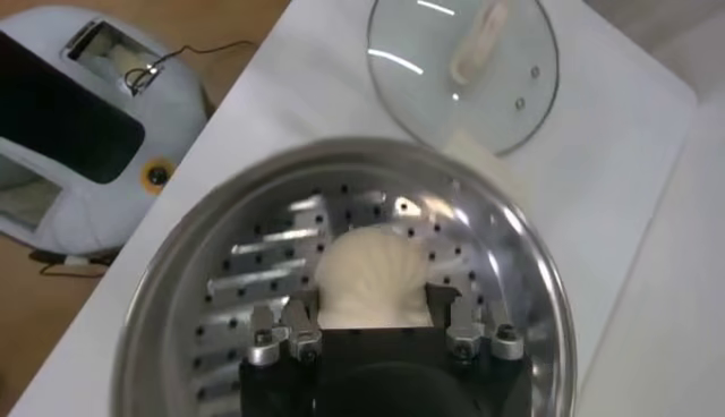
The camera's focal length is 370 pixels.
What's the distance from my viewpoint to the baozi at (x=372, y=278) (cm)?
23cm

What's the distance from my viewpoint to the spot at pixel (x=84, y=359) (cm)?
40cm

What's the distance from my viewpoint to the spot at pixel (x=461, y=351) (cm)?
15cm

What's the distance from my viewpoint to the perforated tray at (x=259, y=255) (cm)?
30cm

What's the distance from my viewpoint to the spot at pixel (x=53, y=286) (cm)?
100cm

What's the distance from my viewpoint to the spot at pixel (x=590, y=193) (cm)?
53cm

